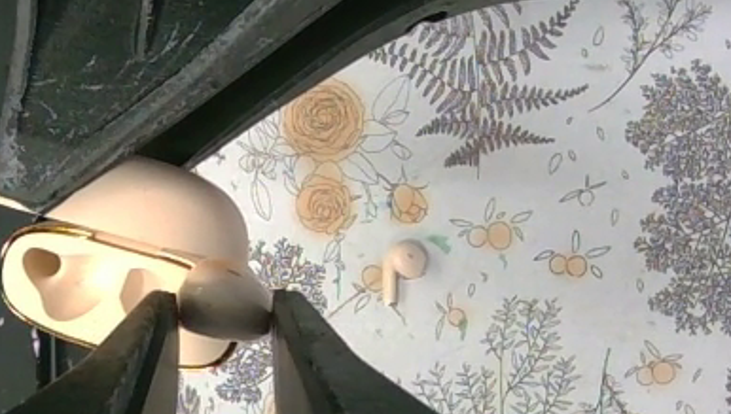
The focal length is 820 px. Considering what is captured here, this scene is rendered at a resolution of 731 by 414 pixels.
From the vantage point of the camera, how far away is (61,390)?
0.298ft

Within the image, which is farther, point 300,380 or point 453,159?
point 453,159

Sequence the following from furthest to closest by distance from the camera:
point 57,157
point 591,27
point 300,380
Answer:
point 591,27, point 57,157, point 300,380

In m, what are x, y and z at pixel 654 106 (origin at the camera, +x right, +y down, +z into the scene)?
(0.126, -0.045, 0.390)

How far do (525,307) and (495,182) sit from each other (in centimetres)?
6.0

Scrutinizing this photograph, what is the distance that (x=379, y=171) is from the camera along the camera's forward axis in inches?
15.63

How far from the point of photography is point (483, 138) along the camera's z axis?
39.4cm

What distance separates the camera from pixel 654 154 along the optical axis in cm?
39.2

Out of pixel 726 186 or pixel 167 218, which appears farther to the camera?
pixel 726 186

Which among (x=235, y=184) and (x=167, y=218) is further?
(x=235, y=184)

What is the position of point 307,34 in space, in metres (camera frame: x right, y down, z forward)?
(-0.011, -0.033, 0.157)

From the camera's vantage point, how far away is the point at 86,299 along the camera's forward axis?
0.16 meters

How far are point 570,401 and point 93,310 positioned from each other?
0.29m

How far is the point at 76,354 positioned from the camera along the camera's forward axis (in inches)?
16.40

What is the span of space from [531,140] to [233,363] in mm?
178

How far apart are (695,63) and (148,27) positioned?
31.4 centimetres

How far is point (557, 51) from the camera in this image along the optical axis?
391 mm

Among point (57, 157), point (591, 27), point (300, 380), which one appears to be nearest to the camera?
point (300, 380)

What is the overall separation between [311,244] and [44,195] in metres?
0.27

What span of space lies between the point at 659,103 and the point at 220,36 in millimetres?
304

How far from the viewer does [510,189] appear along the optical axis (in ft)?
1.30

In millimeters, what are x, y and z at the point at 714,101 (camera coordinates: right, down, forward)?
(151, -47, 389)

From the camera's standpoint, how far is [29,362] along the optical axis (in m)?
0.41
